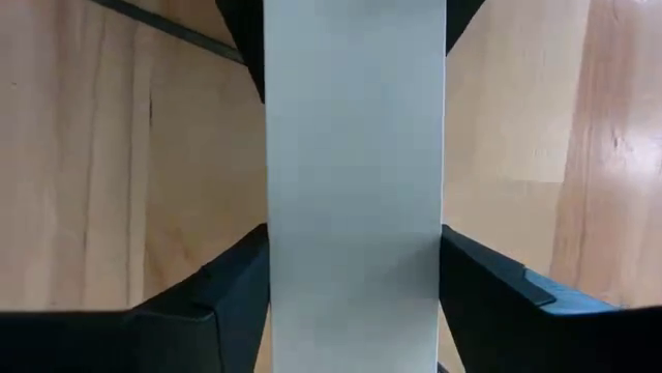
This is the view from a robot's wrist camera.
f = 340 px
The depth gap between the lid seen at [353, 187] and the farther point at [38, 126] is 0.036 m.
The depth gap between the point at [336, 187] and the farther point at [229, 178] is 0.047 m.
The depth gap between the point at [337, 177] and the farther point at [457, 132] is 0.054 m.
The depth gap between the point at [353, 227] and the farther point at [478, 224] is 0.062 m.
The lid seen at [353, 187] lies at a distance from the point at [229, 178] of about 0.065 m.
